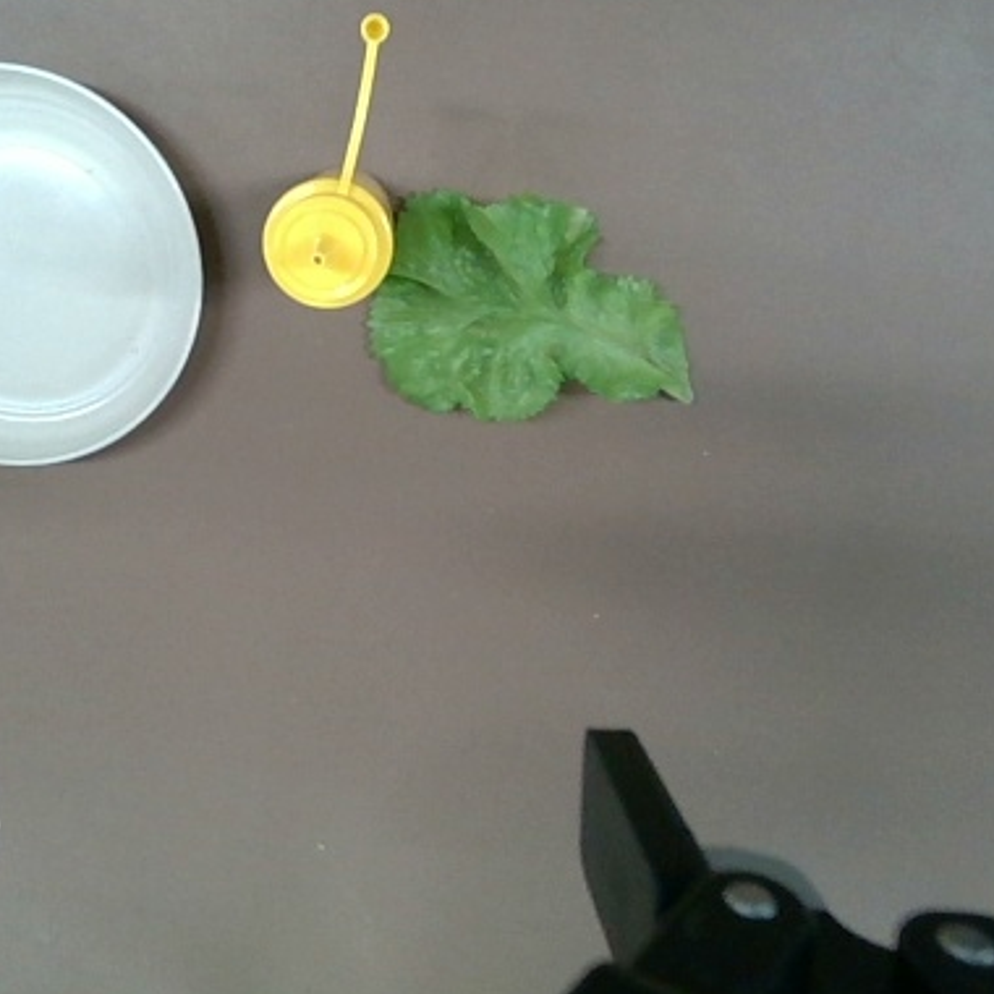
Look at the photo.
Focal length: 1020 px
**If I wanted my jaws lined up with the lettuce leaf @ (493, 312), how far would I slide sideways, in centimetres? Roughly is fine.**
Right by 8 centimetres.

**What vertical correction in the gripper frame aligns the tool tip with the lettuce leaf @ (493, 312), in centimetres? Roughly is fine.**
Up by 6 centimetres.

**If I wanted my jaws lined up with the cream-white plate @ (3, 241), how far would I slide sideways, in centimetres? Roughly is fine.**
Left by 17 centimetres.

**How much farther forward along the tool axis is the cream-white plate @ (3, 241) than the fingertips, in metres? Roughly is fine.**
0.36 metres.

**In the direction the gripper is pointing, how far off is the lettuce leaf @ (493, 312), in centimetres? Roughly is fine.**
35 centimetres.

